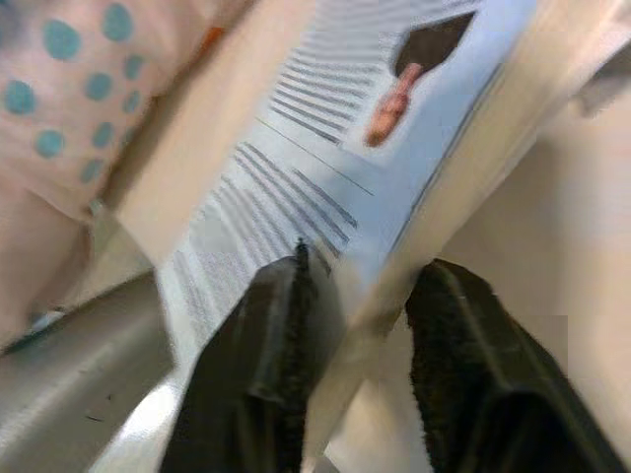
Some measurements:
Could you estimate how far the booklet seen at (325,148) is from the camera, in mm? approx. 125 millimeters
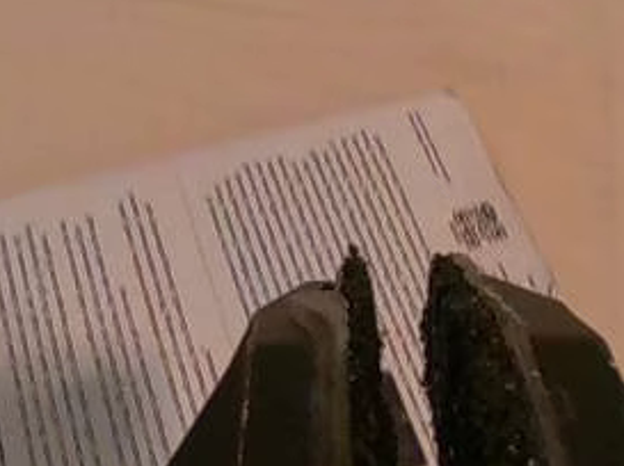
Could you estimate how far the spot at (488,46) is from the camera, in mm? approx. 358 millimeters
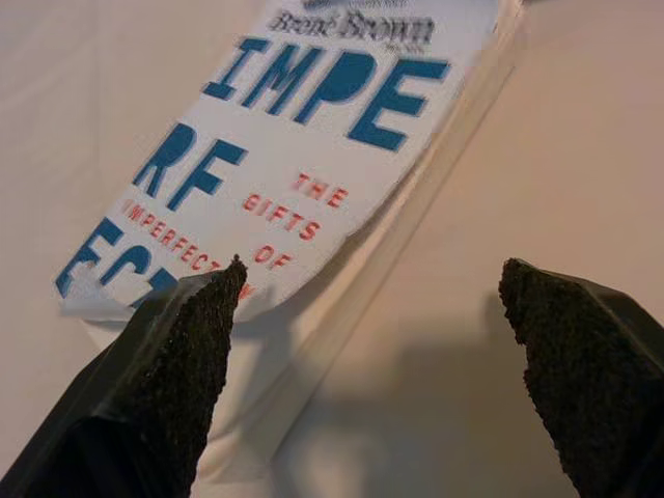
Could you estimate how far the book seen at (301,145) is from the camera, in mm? approx. 177 millimeters
